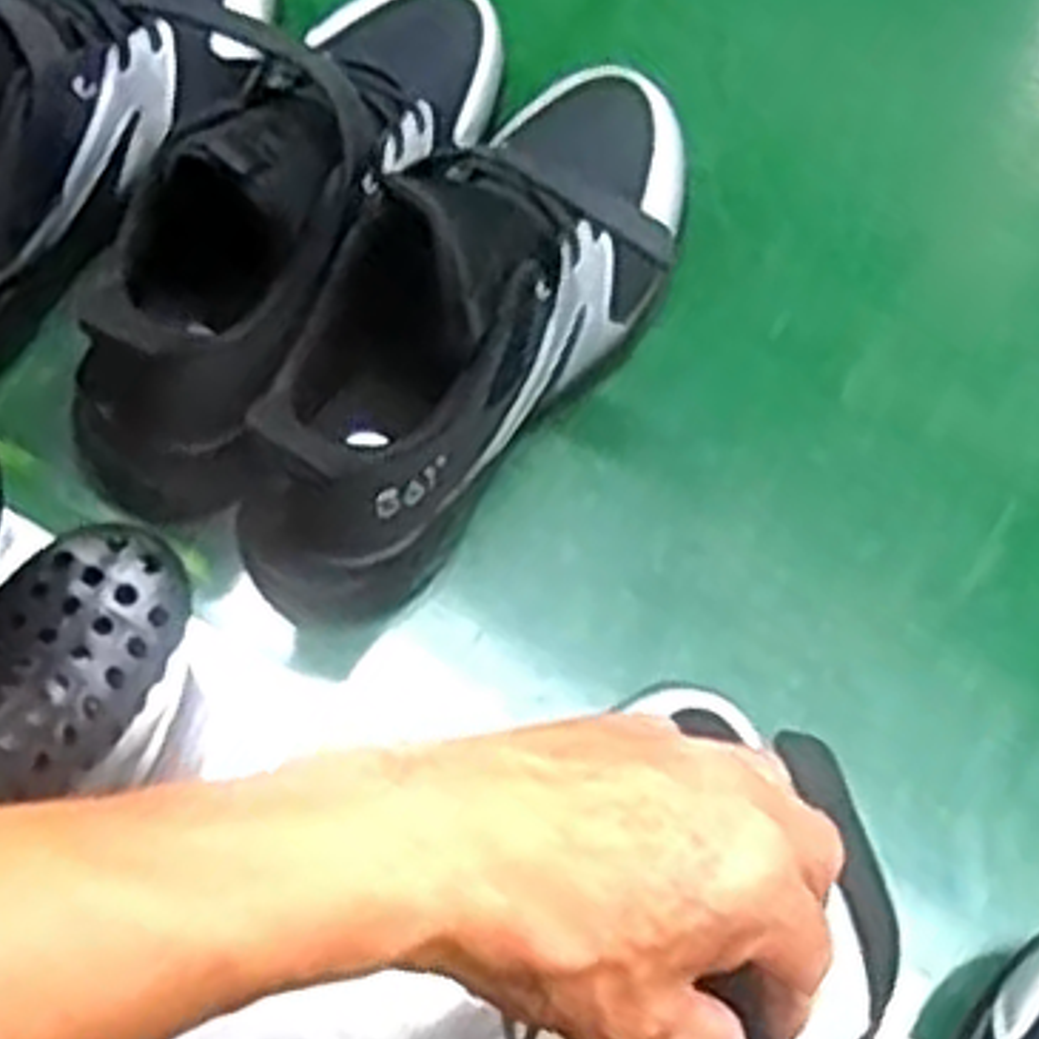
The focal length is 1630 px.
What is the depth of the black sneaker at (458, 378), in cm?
64.6
